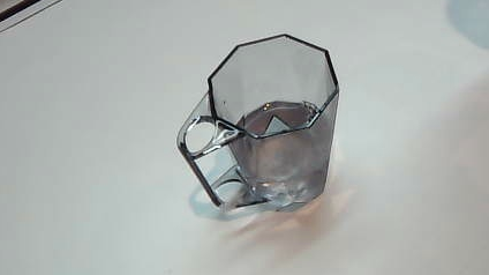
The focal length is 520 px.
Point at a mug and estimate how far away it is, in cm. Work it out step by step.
Location: (269, 103)
Opposite edges: (245, 205), (269, 37)
Apparent size = sqrt((269 - 245)^2 + (205 - 37)^2) = 170 px
Physical size: about 12.1 cm
Distance = focal length * physical size / apparent size = 520 * 12.1 / 170 = 37.0 cm
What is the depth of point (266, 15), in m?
0.49
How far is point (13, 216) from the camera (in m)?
0.43
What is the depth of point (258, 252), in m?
0.38
